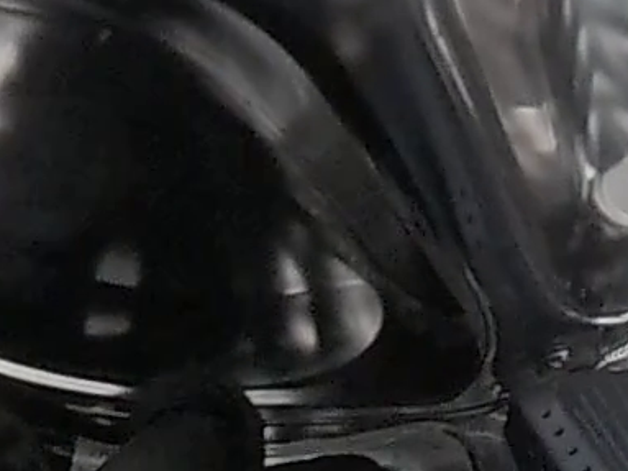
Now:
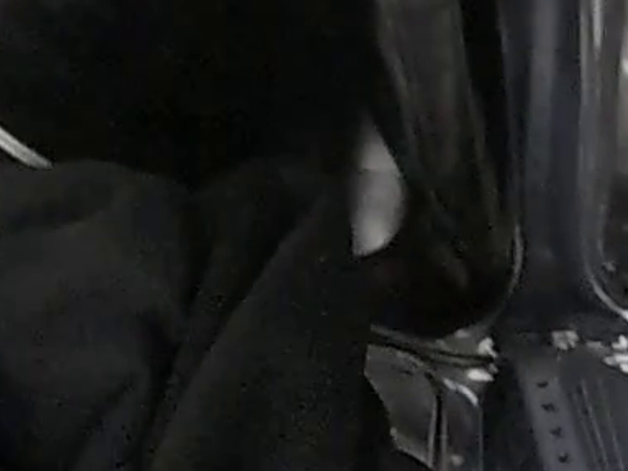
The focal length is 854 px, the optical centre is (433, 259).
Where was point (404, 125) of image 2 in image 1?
[343, 240]
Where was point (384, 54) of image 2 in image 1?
[298, 192]
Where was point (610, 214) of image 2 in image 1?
[550, 244]
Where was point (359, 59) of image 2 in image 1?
[282, 203]
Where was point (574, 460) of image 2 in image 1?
[595, 469]
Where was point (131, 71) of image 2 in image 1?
[101, 274]
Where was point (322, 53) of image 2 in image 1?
[254, 206]
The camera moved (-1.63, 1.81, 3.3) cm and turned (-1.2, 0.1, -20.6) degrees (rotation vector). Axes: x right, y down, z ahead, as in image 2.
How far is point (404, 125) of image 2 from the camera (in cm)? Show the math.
Match in image 1: (343, 240)
Lens distortion: small
With the camera's turn undone = (343, 240) rotated by (1.2, -0.1, 20.6) degrees = (357, 192)
Shift in y = 192 - 125 = 67 px
Pixels from centre = 192 - 259 = -67 px
Depth = (focal length * move down - pixels from centre * move ahead) / shift = (854 * 1.81 - (-67) * 3.3) / 67 = (1545.74 - (-221.1)) / 67 = 1766.84 / 67 = 26.4 cm
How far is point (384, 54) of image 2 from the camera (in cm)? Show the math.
Match in image 1: (298, 192)
Lens distortion: small
With the camera's turn undone = (298, 192) rotated by (1.2, -0.1, 20.6) degrees = (332, 131)
Shift in y = 131 - 54 = 77 px
Pixels from centre = 131 - 259 = -128 px
Depth = (focal length * move down - pixels from centre * move ahead) / shift = (854 * 1.81 - (-128) * 3.3) / 77 = (1545.74 - (-422.4)) / 77 = 1968.14 / 77 = 25.6 cm
